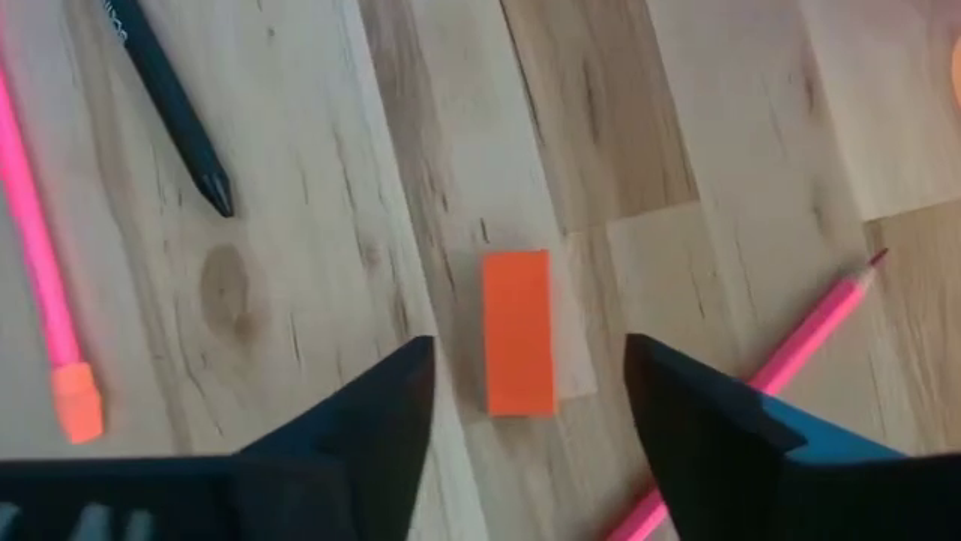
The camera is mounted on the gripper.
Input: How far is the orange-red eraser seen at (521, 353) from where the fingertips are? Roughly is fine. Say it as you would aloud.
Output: forty-two millimetres
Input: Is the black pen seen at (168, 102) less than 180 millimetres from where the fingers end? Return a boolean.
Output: true
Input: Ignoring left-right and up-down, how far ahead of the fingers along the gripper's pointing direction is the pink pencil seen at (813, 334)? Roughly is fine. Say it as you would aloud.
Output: thirty-one millimetres
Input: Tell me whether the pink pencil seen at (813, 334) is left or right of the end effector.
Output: right
